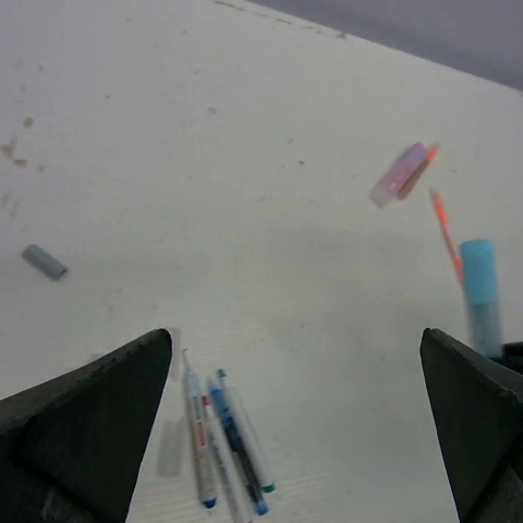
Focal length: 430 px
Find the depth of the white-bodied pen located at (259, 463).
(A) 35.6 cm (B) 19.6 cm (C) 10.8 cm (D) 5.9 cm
A
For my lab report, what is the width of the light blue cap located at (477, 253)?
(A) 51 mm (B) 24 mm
B
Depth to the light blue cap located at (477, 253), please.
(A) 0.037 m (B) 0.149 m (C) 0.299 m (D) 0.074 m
C
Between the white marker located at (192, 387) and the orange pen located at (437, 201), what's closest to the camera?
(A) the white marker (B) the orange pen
A
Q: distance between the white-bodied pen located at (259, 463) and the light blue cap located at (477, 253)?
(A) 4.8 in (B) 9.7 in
B
